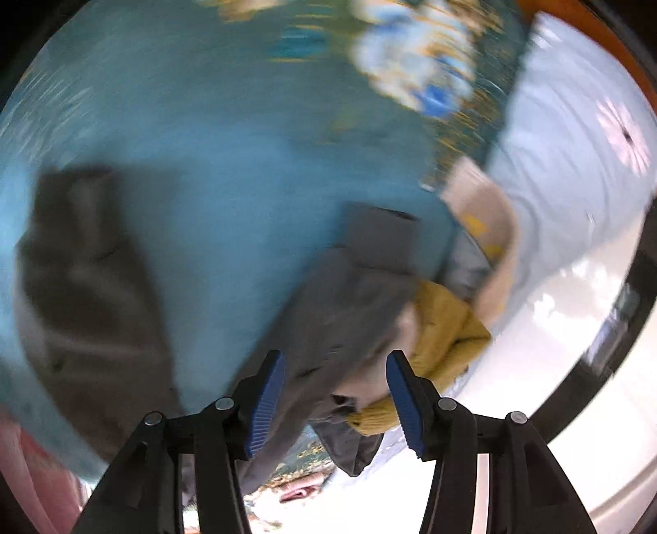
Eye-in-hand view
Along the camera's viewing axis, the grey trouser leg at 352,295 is 9.8 in out.
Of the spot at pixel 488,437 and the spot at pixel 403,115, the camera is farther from the spot at pixel 403,115.
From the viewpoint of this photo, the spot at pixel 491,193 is 12.3 in away.
